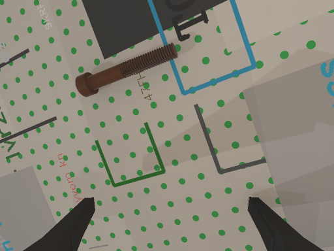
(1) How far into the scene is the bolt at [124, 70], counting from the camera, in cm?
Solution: 12.1 cm
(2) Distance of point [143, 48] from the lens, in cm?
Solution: 12.6 cm
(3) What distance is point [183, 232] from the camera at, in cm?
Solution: 13.9 cm
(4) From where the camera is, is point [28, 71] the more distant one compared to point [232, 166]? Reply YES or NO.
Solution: YES
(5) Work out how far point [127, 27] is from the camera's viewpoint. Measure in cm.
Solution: 12.7 cm
